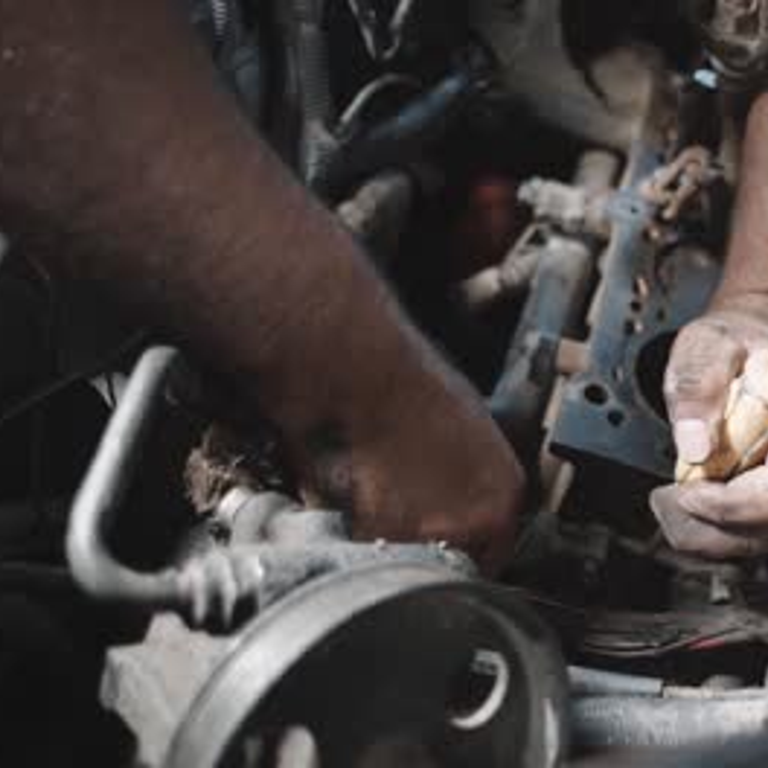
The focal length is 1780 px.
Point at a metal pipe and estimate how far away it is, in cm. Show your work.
Location: (114, 493)
Endpoints: (106, 597), (146, 350)
Size in the image = √((146 − 106)² + (597 − 350)²) = 250 px
Real size ≈ 11.0 cm
Depth = focal length × real size / size in the image = 1780 × 11.0 / 250 = 78.3 cm
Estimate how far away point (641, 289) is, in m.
1.191
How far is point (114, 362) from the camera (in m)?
0.943
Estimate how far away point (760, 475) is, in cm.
97.6
